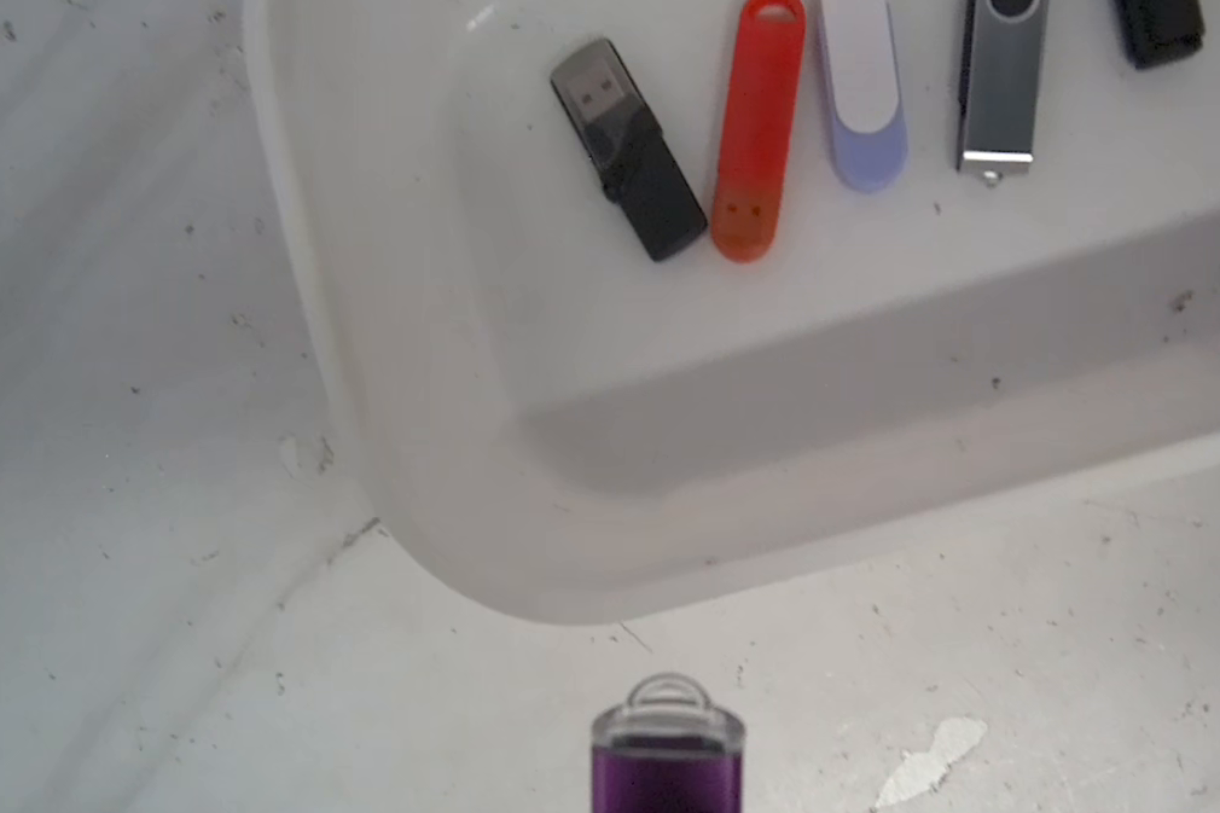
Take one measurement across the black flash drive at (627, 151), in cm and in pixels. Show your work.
True size ≈ 5.6 cm
Edges: (575, 50), (679, 251)
Size in the image = √((679 − 575)² + (251 − 50)²) = 226 px
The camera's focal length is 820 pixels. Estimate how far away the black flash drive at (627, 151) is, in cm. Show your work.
Depth = focal length × true size ÷ size in the image = 820 × 5.6 ÷ 226 = 20.3 cm
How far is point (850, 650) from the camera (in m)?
0.220
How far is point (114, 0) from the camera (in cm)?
23.5
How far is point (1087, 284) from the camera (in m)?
0.210
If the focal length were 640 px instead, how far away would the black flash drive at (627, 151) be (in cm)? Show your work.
Depth = focal length × true size ÷ size in the image = 640 × 5.6 ÷ 226 = 15.9 cm
